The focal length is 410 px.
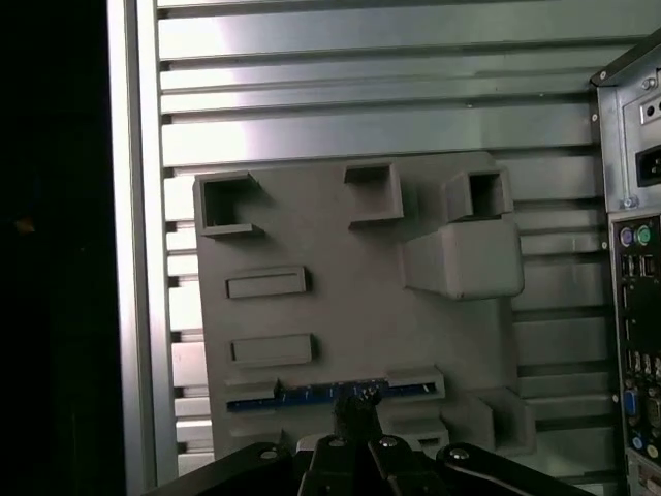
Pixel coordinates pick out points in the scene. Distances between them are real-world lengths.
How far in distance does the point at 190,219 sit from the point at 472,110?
0.727ft

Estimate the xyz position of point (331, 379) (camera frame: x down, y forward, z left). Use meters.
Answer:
(0.088, 0.286, -0.001)

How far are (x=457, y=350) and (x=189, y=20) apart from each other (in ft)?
1.019

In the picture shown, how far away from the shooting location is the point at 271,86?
30.2cm

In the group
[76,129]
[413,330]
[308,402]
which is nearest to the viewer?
[308,402]

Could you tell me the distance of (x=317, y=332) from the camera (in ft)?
0.942

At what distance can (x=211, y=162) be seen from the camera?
298mm

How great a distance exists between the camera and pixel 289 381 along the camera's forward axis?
0.286 metres

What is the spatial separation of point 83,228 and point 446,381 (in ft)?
3.610

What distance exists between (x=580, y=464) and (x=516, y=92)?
0.904ft

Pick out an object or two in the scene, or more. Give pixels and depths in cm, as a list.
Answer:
- grey holder (351, 280): 28.8 cm

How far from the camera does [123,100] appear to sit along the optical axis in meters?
0.298

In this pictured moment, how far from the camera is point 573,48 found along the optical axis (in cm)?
30.2

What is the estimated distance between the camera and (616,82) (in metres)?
0.284

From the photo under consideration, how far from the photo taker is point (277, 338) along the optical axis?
27.8 cm

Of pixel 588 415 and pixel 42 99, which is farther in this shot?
pixel 42 99

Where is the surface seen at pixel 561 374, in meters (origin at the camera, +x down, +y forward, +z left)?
(0.088, 0.297, -0.170)

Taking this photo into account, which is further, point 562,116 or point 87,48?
point 87,48
